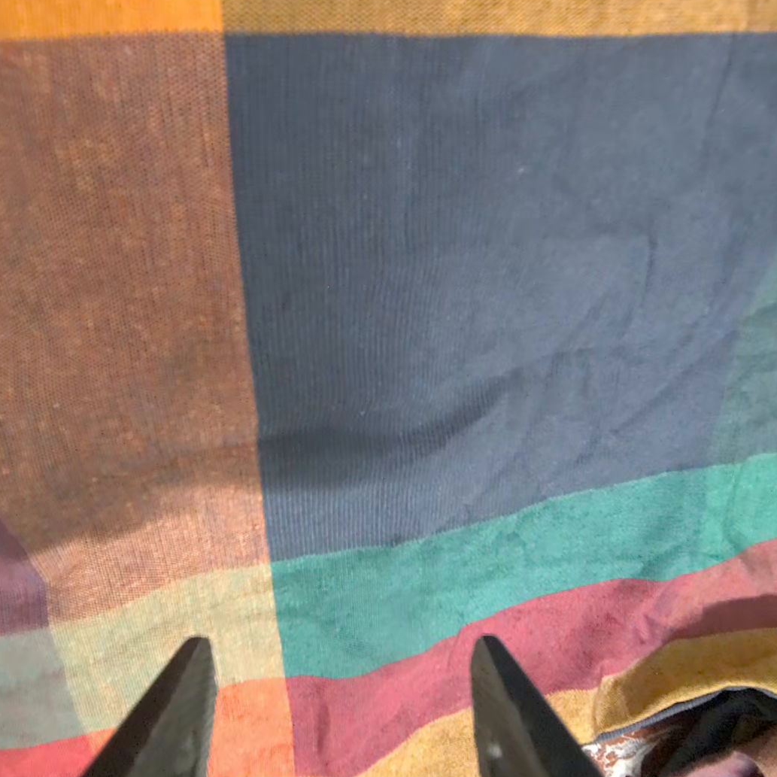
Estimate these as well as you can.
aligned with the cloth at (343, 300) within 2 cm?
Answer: nope
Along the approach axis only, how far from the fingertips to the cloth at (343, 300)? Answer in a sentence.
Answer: Projected onto the approach axis, the distance from the fingertips to the cloth at (343, 300) comes to 4.3 cm.
